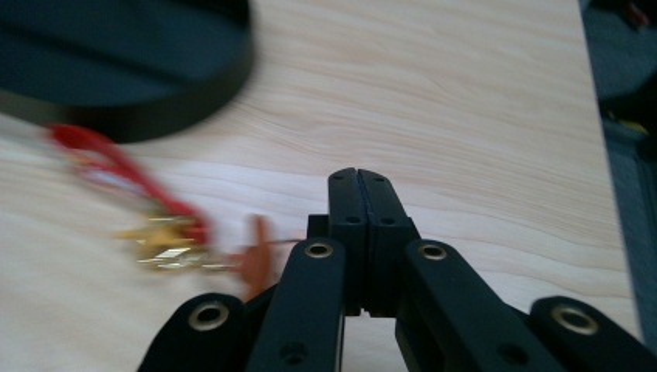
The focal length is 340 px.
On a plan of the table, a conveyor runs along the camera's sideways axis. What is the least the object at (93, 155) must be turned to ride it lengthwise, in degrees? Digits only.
36
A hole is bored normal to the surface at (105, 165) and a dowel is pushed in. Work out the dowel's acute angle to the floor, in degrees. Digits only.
56
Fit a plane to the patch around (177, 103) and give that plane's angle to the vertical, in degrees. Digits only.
3
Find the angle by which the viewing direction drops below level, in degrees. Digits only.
56
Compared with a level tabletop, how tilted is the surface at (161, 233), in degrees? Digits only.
8
